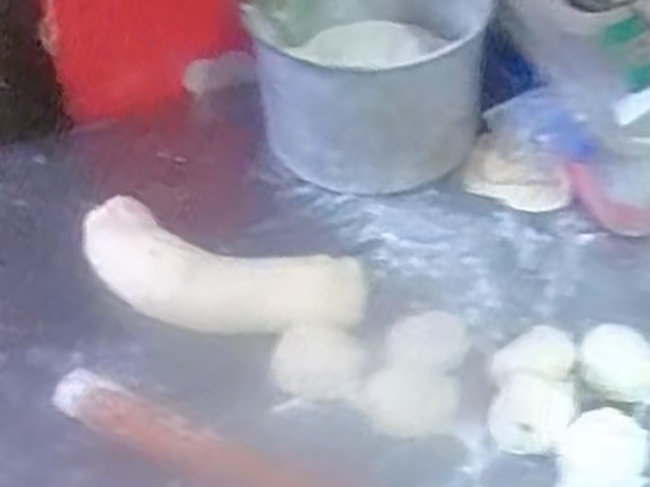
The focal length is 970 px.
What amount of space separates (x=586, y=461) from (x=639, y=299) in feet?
0.537

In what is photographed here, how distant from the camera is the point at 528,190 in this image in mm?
829

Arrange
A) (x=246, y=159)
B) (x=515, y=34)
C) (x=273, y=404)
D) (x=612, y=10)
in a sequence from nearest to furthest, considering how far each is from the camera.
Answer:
1. (x=612, y=10)
2. (x=273, y=404)
3. (x=515, y=34)
4. (x=246, y=159)

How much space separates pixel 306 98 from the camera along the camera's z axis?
2.598 ft

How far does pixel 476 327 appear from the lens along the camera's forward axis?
738 mm

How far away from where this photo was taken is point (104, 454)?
0.675m

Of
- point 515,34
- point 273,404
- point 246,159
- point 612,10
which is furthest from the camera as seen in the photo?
point 246,159

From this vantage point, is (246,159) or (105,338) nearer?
(105,338)

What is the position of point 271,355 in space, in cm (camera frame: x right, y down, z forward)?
(-4.0, 8.4, 73.1)

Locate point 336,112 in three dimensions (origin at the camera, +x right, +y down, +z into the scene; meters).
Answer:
(0.009, -0.107, 0.787)

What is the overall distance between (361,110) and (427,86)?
0.060 metres

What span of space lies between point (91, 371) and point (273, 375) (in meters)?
0.130

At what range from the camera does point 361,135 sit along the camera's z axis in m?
0.794

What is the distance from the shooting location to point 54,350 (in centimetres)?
75.0

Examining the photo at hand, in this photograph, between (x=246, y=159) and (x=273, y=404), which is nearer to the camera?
(x=273, y=404)

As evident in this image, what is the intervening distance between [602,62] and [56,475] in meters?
0.474

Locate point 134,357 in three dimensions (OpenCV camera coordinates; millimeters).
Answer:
(-145, 86, 747)

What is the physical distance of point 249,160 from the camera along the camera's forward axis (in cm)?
91.0

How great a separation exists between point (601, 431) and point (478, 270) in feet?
0.579

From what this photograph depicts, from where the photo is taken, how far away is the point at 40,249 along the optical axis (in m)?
0.836

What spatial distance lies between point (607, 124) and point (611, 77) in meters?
0.038

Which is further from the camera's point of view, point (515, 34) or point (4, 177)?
point (4, 177)

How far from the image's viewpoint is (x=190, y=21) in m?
0.981
